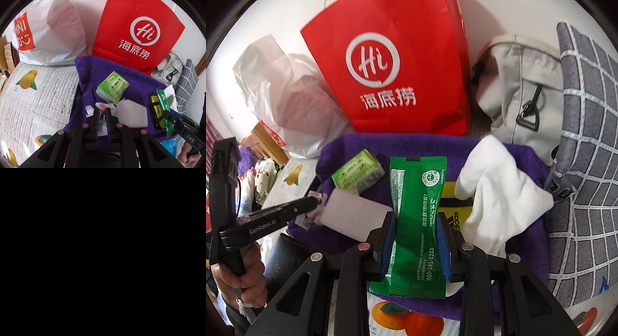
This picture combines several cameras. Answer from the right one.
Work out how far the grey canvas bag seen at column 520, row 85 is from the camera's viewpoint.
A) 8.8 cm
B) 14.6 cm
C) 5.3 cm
B

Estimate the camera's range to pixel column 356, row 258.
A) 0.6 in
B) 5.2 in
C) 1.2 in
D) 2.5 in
D

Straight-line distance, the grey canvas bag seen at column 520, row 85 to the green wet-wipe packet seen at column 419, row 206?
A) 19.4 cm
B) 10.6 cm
A

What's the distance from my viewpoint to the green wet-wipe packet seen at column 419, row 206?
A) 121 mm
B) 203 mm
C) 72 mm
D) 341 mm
A

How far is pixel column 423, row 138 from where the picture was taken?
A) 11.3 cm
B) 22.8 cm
B

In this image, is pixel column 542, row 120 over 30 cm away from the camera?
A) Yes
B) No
B

